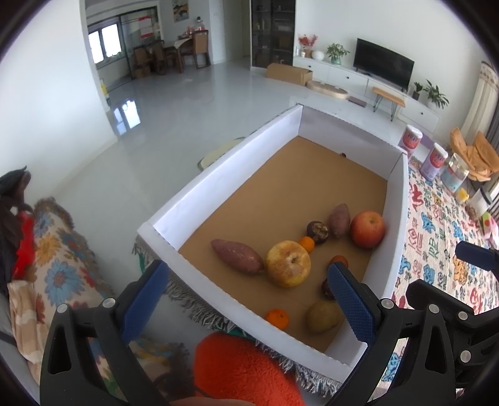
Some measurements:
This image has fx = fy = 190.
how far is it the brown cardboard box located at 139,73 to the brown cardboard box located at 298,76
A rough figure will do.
My estimate is 368 cm.
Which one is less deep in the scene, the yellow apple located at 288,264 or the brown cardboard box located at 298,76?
The yellow apple is nearer.
